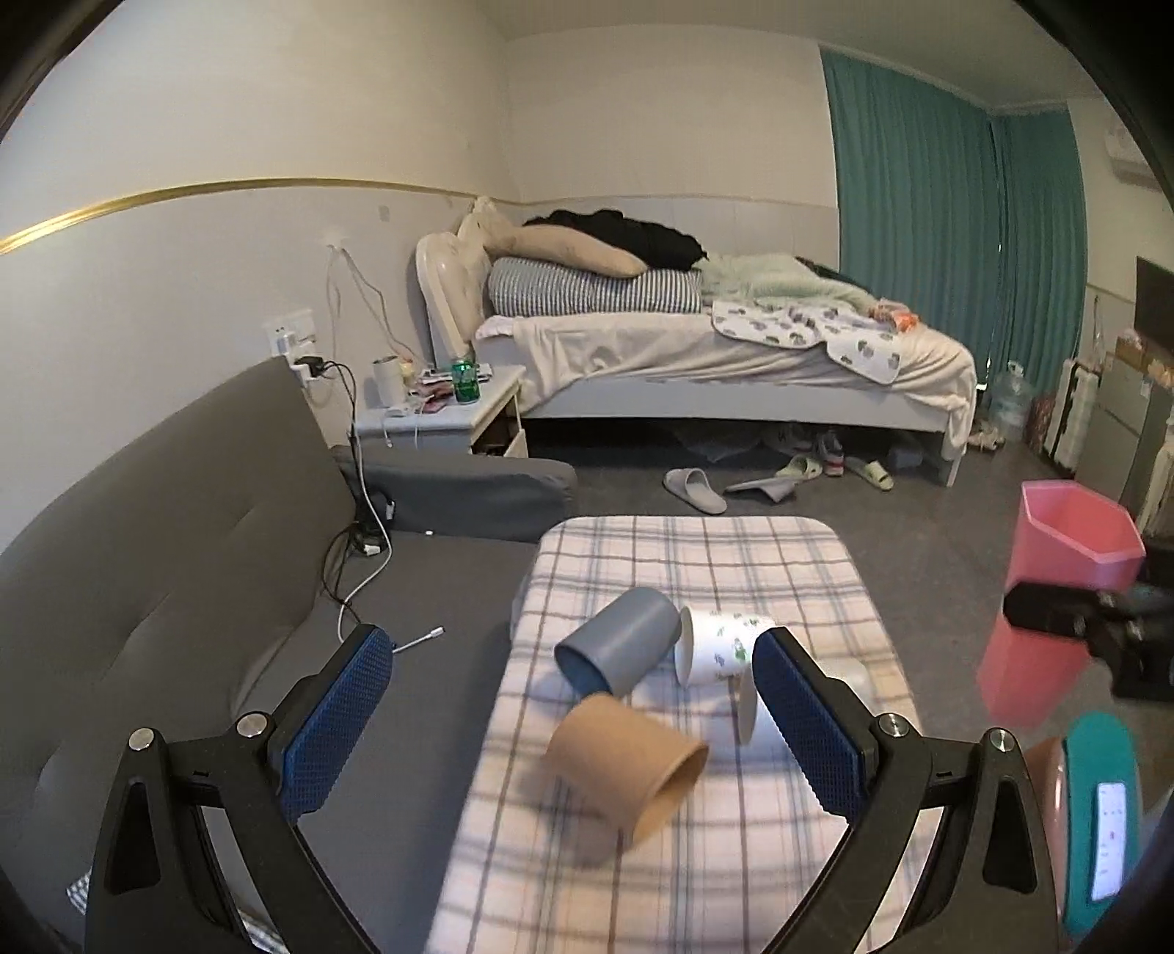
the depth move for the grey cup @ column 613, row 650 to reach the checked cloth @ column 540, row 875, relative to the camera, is closer
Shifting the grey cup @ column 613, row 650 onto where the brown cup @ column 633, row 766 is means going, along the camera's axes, 0 cm to the right, 4 cm down and 11 cm back.
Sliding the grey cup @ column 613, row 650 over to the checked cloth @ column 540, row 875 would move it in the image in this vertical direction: down.
